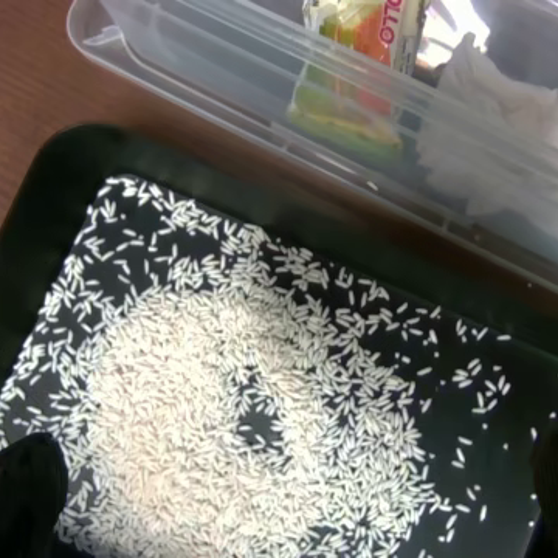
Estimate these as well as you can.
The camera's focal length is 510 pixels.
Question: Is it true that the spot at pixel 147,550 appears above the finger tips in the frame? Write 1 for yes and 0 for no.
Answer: 0.

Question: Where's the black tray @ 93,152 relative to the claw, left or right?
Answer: Left.

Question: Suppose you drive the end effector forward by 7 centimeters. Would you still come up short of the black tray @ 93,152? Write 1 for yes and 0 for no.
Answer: 1

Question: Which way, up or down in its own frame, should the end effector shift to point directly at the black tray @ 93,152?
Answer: Up.

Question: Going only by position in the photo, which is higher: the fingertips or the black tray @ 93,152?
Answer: The black tray @ 93,152.

